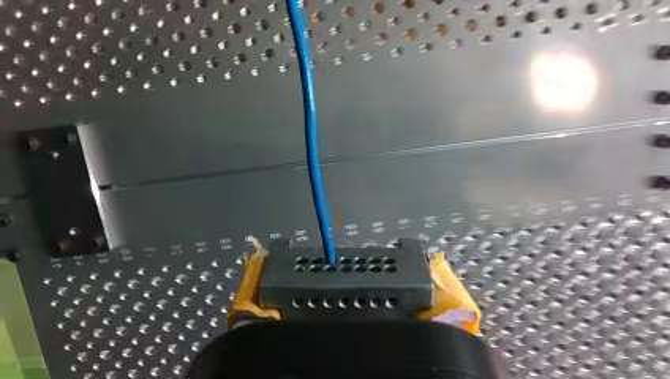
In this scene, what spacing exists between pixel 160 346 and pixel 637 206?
0.39 m

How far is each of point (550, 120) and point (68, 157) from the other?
35.2 centimetres

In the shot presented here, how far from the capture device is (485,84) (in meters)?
0.33

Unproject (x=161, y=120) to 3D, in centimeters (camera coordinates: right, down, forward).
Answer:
(-12.9, -6.0, 35.0)

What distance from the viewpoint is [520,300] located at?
0.37m

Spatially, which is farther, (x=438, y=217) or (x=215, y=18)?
(x=438, y=217)

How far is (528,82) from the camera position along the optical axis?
1.089 ft

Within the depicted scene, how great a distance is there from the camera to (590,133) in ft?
1.11

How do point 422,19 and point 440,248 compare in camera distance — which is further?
point 440,248

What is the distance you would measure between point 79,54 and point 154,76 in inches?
2.16

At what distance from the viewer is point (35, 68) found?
346 millimetres

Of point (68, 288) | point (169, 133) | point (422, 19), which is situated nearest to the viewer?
point (422, 19)

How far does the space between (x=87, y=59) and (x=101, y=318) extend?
204mm

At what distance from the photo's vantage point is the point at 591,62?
12.86 inches

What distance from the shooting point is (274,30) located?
1.087 ft

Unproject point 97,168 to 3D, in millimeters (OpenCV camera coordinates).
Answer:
(-181, -26, 361)

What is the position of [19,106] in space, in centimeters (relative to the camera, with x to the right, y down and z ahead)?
(-23.5, -7.1, 35.3)

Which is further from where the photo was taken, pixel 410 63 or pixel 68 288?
pixel 68 288

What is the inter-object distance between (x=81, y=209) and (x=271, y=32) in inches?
7.75

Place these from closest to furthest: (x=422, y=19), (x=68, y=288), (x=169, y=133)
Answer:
(x=422, y=19) → (x=169, y=133) → (x=68, y=288)

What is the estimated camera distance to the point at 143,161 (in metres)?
0.36

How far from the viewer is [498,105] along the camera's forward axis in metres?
0.34

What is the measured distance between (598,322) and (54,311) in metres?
0.44
